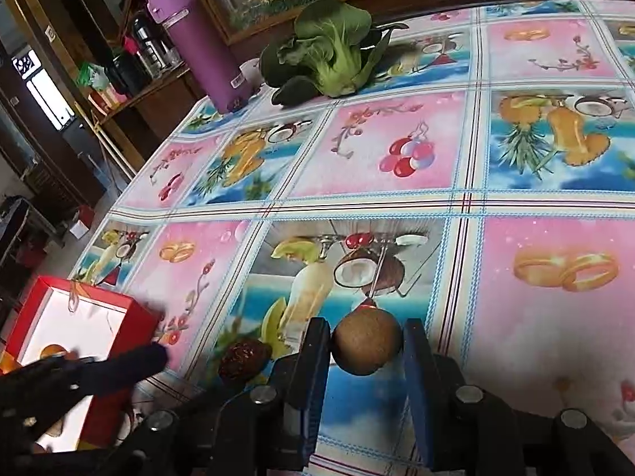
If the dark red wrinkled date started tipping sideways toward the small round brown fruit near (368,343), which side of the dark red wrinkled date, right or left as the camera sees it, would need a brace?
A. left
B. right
B.

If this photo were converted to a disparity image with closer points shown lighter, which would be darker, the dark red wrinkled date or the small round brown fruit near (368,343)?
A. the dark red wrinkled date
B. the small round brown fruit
A.

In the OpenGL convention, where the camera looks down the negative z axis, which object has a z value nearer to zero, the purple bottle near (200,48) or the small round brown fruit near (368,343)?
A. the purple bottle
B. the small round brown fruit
B.

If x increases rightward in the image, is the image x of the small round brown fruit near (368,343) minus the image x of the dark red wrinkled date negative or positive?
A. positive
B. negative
A.

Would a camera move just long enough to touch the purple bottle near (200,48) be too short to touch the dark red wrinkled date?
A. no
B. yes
A.

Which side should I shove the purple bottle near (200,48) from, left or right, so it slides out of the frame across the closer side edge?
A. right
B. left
A.

